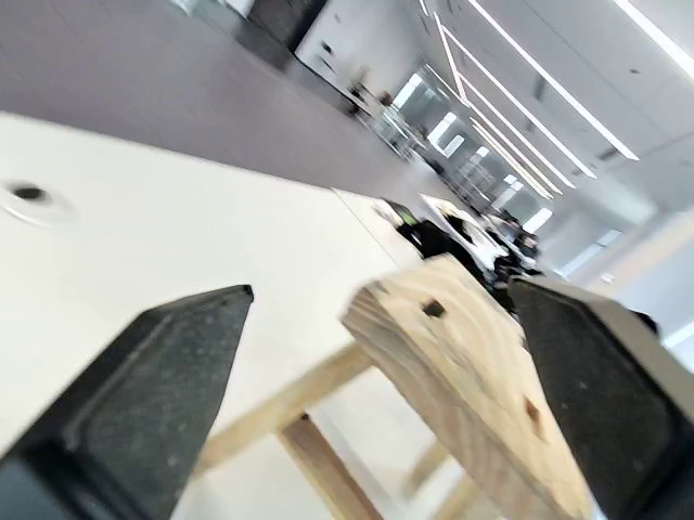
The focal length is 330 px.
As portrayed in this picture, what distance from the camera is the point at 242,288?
9.6cm

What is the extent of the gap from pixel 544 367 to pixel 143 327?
9.1 centimetres

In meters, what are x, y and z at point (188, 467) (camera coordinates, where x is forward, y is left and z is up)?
(0.071, 0.037, -0.041)

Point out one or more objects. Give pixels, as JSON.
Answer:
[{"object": "crossbar", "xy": [284, 404]}]

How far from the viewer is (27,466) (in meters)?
0.045

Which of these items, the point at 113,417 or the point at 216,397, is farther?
the point at 216,397

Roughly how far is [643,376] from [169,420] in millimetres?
84

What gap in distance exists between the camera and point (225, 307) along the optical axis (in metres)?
0.083

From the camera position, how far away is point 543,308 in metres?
0.082

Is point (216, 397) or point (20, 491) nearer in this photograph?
point (20, 491)

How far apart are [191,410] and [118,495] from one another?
19 mm

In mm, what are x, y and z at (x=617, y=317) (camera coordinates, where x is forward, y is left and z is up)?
(63, -49, -8)

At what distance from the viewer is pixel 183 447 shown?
0.227 feet

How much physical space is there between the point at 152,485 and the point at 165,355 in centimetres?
2.4

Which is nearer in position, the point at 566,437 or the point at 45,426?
the point at 45,426

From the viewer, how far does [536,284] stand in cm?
8.7

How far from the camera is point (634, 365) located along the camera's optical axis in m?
0.054

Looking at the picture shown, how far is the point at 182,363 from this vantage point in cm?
6.7
